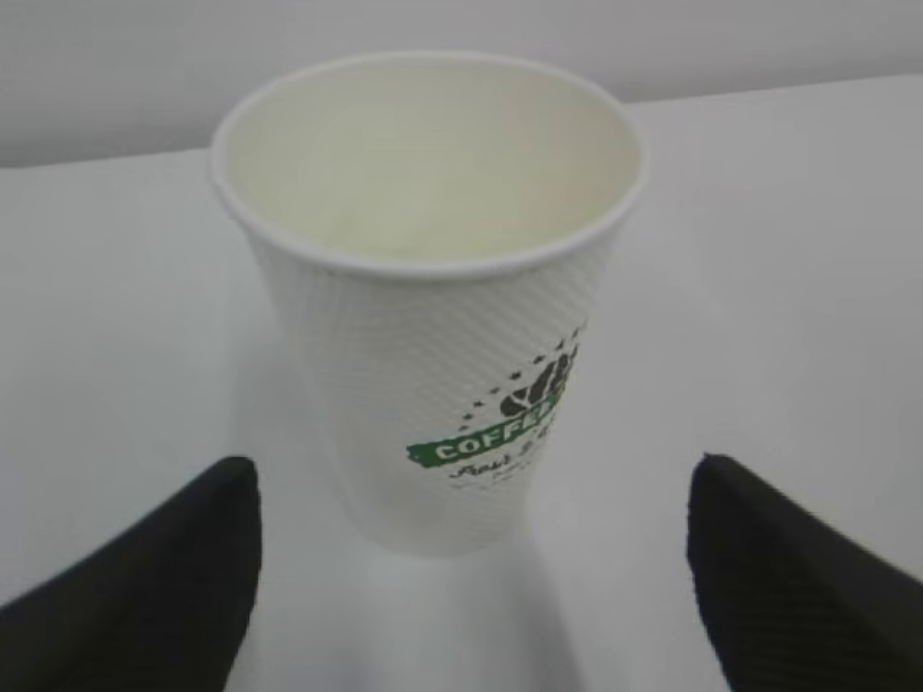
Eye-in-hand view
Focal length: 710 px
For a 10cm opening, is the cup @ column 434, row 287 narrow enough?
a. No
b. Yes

b. Yes

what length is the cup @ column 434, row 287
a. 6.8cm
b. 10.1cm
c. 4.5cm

b. 10.1cm

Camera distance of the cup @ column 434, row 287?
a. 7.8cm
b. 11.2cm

b. 11.2cm

